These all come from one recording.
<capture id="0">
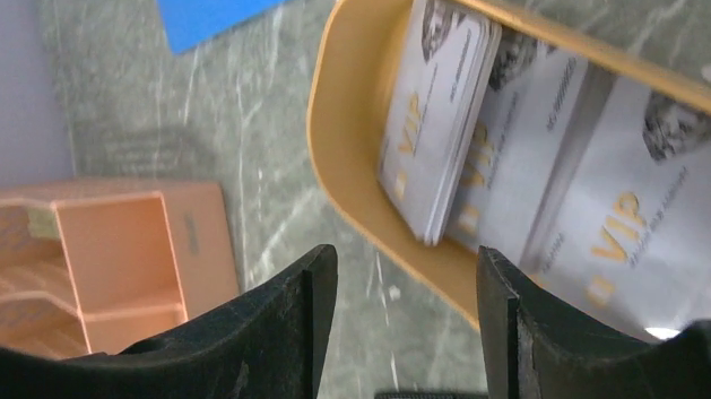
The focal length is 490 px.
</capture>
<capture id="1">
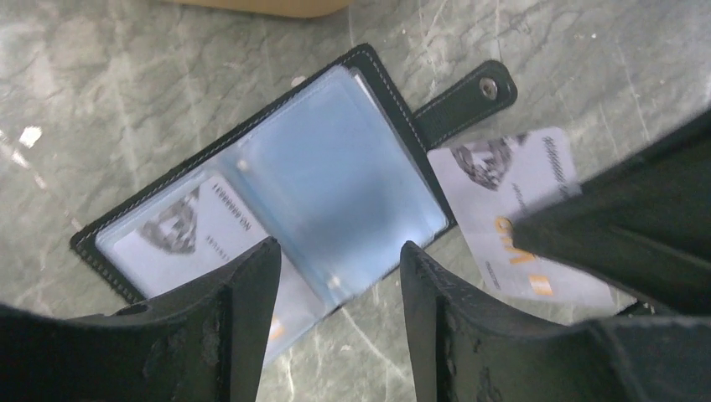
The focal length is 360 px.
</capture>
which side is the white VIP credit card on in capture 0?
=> Right
